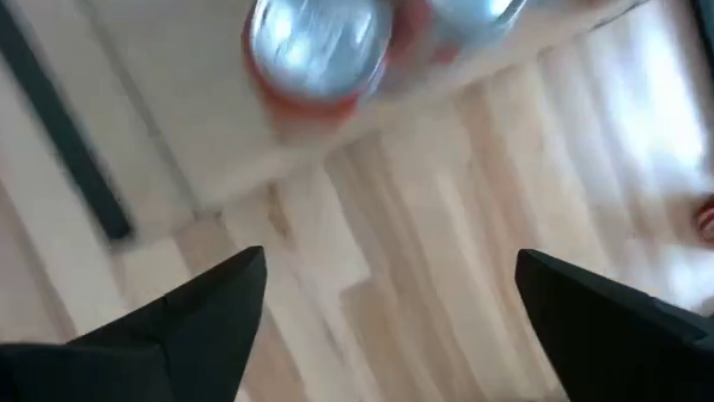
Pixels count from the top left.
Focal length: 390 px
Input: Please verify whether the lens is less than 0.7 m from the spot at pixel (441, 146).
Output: Yes
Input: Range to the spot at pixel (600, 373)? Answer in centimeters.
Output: Around 7.5 cm
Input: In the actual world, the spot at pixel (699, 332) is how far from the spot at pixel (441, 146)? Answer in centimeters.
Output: Around 29.1 cm
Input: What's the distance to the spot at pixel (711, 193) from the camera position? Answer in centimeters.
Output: Around 39.9 cm
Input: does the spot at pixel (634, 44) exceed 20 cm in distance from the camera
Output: Yes
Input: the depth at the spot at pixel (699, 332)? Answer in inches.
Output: Around 2.4 in
